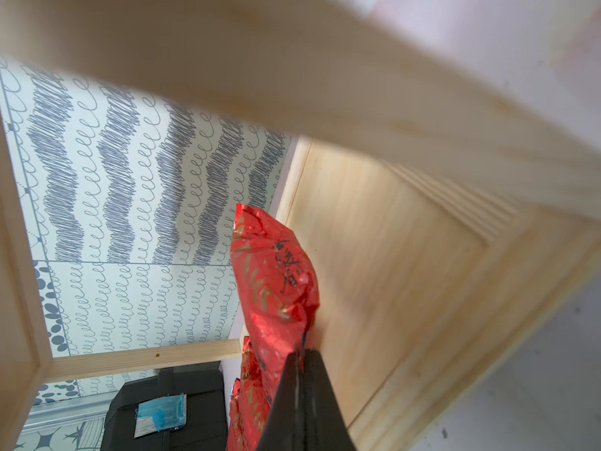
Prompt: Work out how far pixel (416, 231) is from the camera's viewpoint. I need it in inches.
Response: around 4.1 inches

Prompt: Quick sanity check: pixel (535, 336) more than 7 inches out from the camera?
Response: no

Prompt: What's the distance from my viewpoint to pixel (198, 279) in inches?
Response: around 17.1 inches

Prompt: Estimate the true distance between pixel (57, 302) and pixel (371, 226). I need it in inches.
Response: around 19.0 inches

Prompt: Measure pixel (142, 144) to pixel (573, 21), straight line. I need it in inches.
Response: around 13.3 inches

